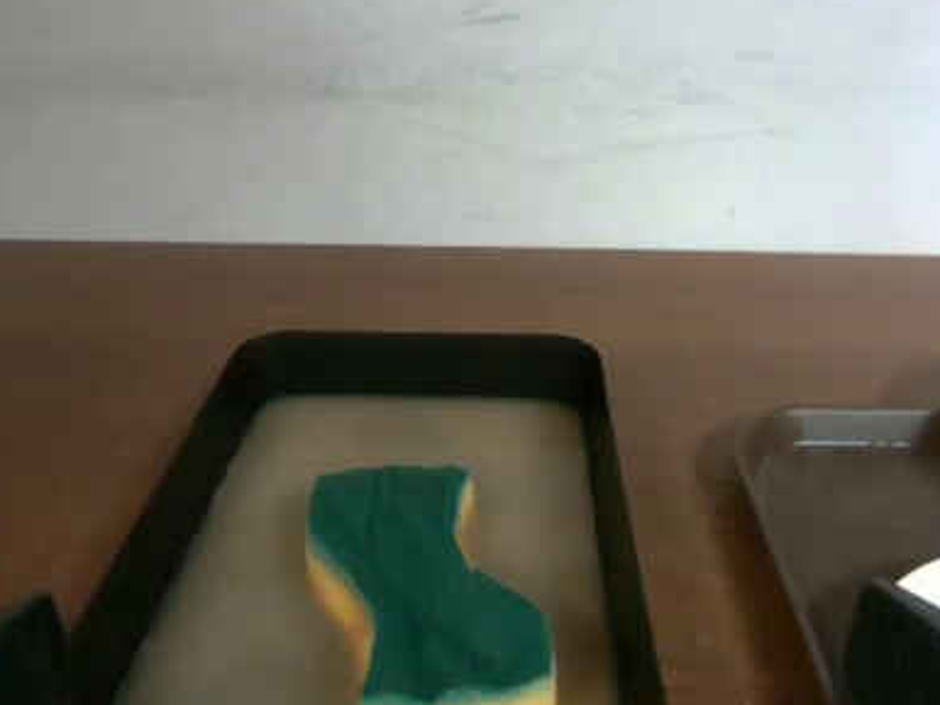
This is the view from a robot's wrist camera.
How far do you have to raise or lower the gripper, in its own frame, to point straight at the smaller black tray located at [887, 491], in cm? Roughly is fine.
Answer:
Down: 15 cm
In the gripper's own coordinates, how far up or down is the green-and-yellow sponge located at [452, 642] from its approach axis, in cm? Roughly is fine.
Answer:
Down: 13 cm
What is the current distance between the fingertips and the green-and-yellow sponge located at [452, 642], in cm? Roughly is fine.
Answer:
18 cm
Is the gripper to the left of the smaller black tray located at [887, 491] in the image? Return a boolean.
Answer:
True
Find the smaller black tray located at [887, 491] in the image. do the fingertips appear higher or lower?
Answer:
Lower
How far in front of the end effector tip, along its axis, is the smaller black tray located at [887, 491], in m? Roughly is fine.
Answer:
0.23 m
